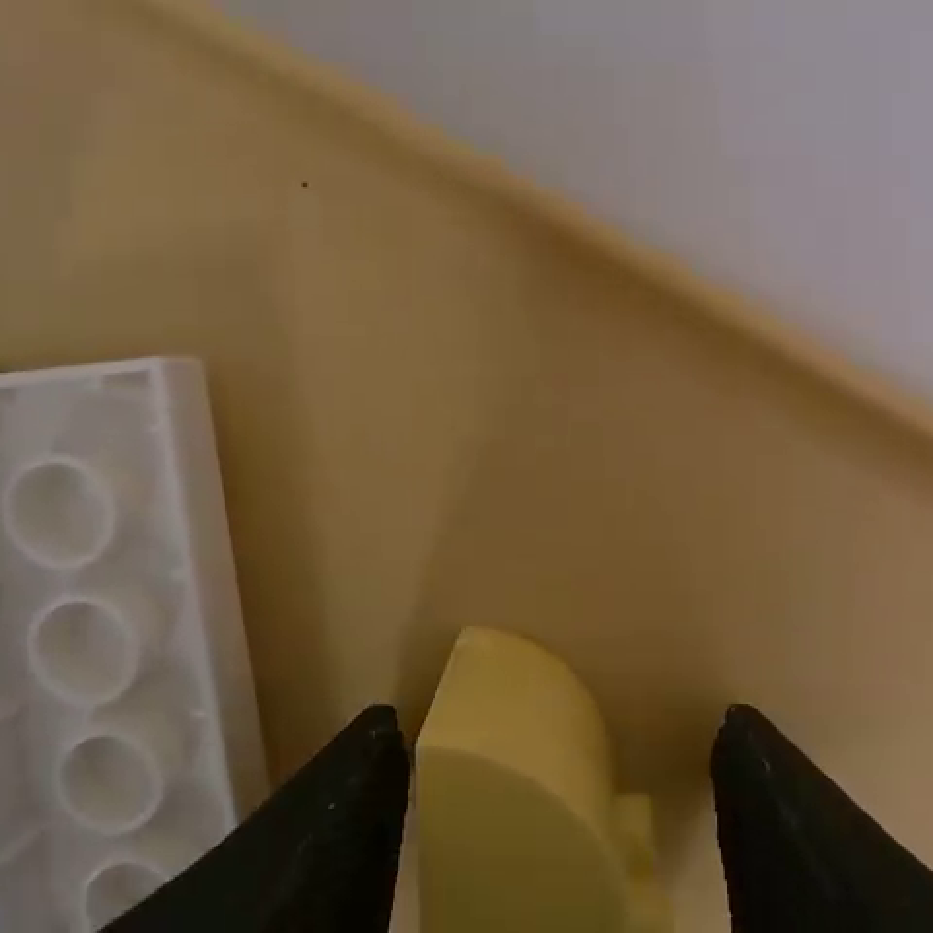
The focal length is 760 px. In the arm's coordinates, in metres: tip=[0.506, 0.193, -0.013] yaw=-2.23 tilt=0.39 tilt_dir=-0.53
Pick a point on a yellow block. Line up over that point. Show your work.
Yellow block: pixel (521, 778)
Going straight down, the gripper lands at: (556, 749)
Offset right in the image ≈ -0.002 m
Offset up in the image ≈ 0.007 m (measured in the arm's xy plane; from this camera angle, the point appears below the landing spot)
Image right, in the arm's axes = (cos(yaw), sin(yaw)) = (cos(-2.23), sin(-2.23)) = (-0.612, -0.790)
Image up, in the arm's axes = (-sin(yaw), cos(yaw)) = (0.790, -0.612)
Move = offset right × image right + offset up × image up = -0.002 × (-0.612, -0.790) + 0.007 × (0.790, -0.612) = (0.007, -0.003) m
Goal = tip + move = (0.506, 0.193) + (0.007, -0.003) = (0.513, 0.190) m
Length of the move = √(0.007² + (-0.003)²) = 0.008 m
Lined up before the move (within 0.02 m)? 0.008 < 0.02, so yes
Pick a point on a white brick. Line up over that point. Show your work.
White brick: pixel (207, 584)
Going straight down, the gripper lands at: (556, 749)
Offset right in the image ≈ -0.038 m
Offset up in the image ≈ 0.023 m
Image right, in the arm's axes = (cos(yaw), sin(yaw)) = (cos(-2.23), sin(-2.23)) = (-0.612, -0.790)
Image up, in the arm's axes = (-sin(yaw), cos(yaw)) = (0.790, -0.612)
Move = offset right × image right + offset up × image up = -0.038 × (-0.612, -0.790) + 0.023 × (0.790, -0.612) = (0.041, 0.016) m
Goal = tip + move = (0.506, 0.193) + (0.041, 0.016) = (0.547, 0.209) m
Length of the move = √(0.041² + 0.016²) = 0.044 m
Lined up before the move (within 0.02 m)? 0.044 ≥ 0.02, so no
